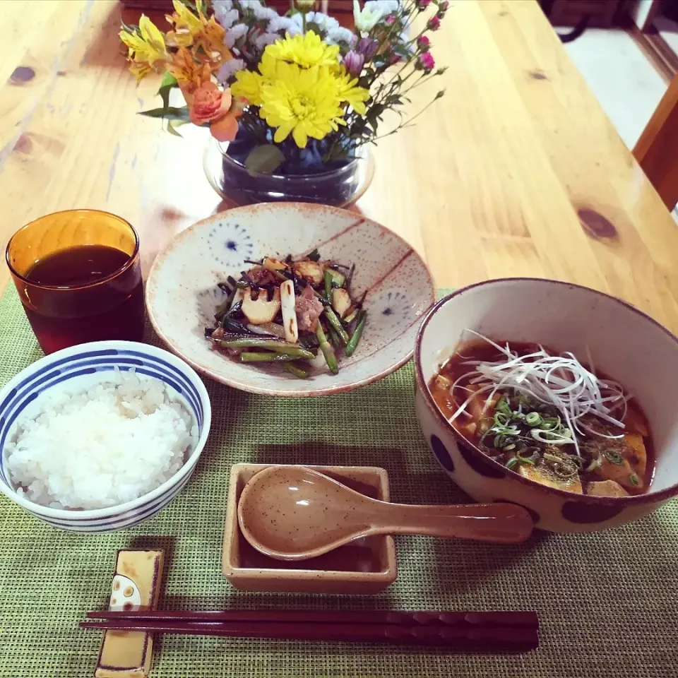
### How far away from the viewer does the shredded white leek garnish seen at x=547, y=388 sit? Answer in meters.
0.507 m.

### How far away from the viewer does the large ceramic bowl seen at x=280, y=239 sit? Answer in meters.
0.615 m.

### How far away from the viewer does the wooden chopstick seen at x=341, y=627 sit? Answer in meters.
0.444 m.

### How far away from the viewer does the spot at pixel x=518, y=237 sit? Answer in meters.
0.680 m.

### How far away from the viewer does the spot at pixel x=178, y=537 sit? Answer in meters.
0.485 m.

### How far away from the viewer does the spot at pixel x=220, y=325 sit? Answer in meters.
0.567 m.

